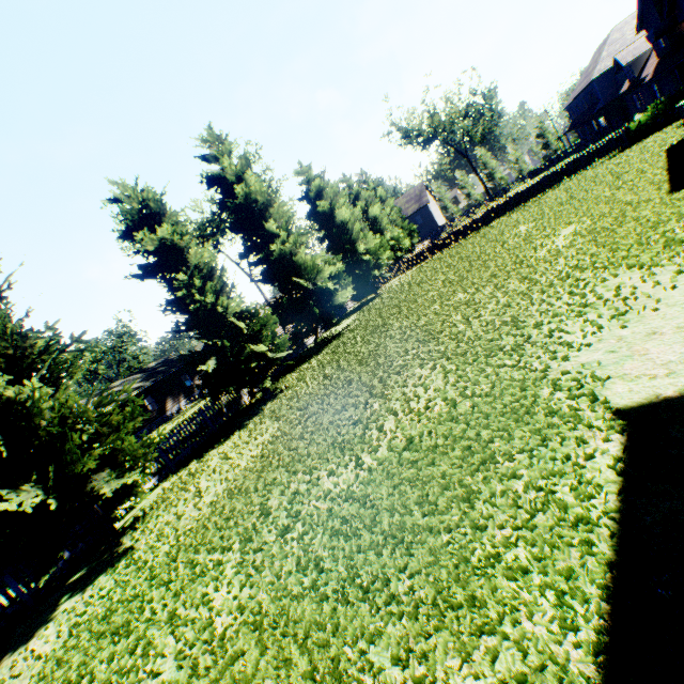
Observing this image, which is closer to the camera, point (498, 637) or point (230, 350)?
point (498, 637)

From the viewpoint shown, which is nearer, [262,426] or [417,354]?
[417,354]

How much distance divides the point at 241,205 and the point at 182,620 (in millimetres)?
18571

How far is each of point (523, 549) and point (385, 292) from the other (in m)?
25.6

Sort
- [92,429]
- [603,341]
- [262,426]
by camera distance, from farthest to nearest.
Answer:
[262,426]
[92,429]
[603,341]

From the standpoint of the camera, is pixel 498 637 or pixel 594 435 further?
pixel 594 435

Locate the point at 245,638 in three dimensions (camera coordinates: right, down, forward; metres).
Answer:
(-1.04, 3.20, 3.69)

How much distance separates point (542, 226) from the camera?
14734 mm

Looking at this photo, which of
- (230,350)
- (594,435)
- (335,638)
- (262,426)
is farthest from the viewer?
(230,350)

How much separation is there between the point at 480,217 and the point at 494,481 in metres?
28.0

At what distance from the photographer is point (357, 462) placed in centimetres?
584

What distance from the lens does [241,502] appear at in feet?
22.7

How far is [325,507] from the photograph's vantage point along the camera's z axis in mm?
5195

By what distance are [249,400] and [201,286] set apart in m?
5.63

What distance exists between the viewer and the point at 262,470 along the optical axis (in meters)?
7.86

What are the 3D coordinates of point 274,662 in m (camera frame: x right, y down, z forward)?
(-0.64, 3.03, 3.23)

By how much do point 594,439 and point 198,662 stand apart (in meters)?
4.92

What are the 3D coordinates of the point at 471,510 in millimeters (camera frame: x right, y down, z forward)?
(1336, 1732, 3520)

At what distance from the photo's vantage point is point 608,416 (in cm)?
369

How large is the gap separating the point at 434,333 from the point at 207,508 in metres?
7.23

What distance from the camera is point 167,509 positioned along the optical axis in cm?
941

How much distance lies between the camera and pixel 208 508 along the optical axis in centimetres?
782

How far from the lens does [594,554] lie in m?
2.56
